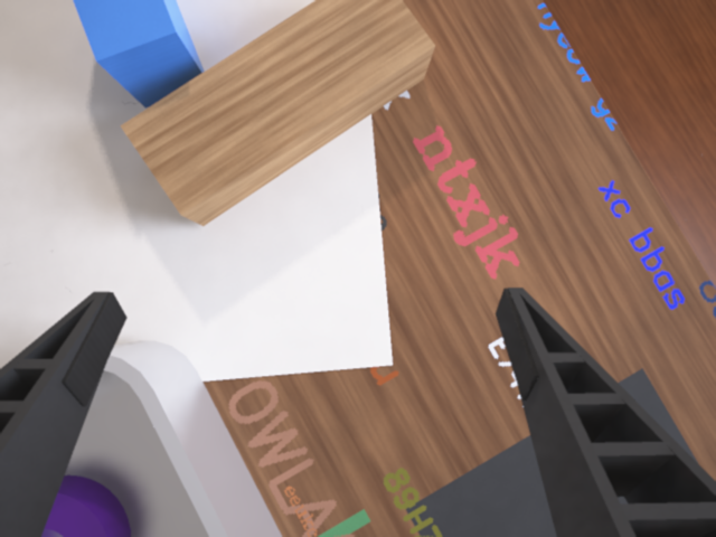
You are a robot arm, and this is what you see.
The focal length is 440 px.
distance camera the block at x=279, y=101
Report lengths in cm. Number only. 21.0
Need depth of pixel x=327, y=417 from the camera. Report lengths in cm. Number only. 23.2
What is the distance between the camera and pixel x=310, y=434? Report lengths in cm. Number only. 23.1
